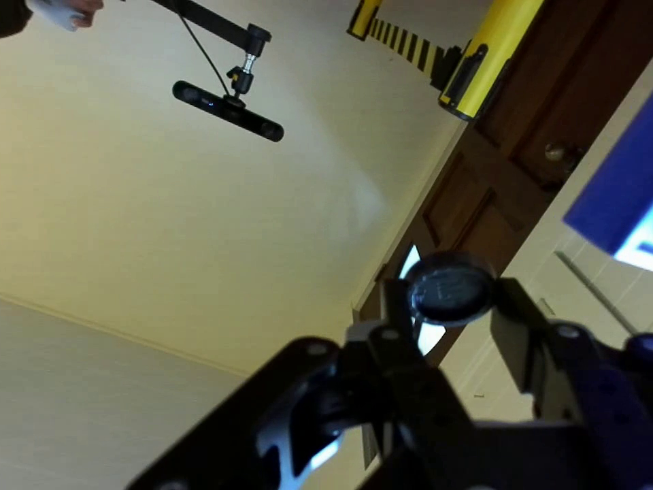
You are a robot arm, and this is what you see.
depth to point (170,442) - 6.3 feet
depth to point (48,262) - 6.9 feet
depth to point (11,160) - 6.3 feet
